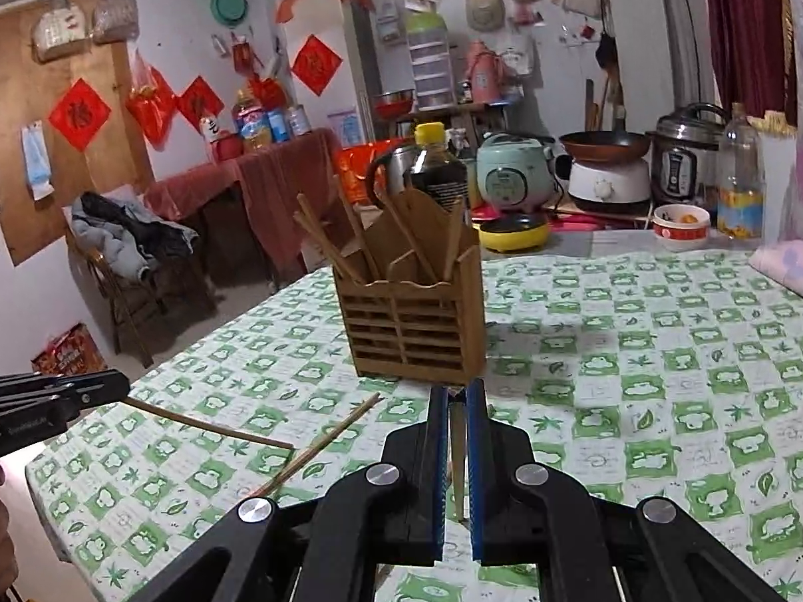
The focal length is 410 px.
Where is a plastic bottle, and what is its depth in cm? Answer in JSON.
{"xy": [740, 208], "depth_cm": 65.4}
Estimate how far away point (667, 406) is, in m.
0.338
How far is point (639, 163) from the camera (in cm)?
94.2
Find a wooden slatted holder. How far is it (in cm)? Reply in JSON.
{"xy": [411, 322], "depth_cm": 41.3}
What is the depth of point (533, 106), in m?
2.392
